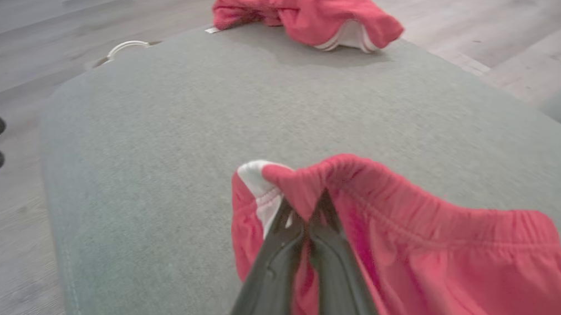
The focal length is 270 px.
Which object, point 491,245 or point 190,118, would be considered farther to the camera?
point 190,118

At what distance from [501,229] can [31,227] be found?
0.88 m

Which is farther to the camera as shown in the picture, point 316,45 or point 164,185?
point 316,45

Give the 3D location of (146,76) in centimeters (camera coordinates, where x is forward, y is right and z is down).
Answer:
(35.8, -16.6, -10.2)

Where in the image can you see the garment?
(447, 264)

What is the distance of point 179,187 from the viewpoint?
24.0cm

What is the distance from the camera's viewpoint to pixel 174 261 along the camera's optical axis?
0.20 m

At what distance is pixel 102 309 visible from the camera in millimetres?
196

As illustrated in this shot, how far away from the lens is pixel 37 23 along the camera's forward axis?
1.40 meters

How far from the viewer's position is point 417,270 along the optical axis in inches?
5.05

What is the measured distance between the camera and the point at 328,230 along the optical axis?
0.262ft

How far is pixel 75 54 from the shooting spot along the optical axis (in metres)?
1.17

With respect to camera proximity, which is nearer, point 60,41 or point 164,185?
point 164,185

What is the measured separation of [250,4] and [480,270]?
0.39 meters

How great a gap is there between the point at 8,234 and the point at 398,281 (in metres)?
0.87

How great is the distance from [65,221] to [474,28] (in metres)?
1.55

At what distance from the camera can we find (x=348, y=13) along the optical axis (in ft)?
1.01

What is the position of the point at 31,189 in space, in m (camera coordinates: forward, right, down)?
(0.727, -0.639, 0.083)
